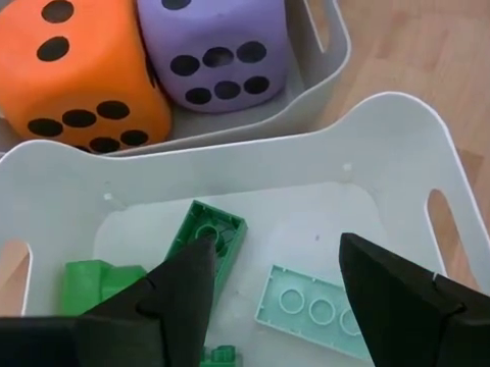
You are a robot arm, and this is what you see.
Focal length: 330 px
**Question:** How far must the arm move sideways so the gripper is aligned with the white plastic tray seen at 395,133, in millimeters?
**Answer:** 58 millimeters to the right

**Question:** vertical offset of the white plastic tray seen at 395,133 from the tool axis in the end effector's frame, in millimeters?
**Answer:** 27 millimeters up

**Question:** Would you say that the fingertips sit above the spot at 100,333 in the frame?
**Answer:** yes

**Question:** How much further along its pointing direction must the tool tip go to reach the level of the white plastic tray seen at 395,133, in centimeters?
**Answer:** 5.2 centimeters

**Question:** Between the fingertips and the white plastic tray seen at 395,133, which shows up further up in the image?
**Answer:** the white plastic tray seen at 395,133

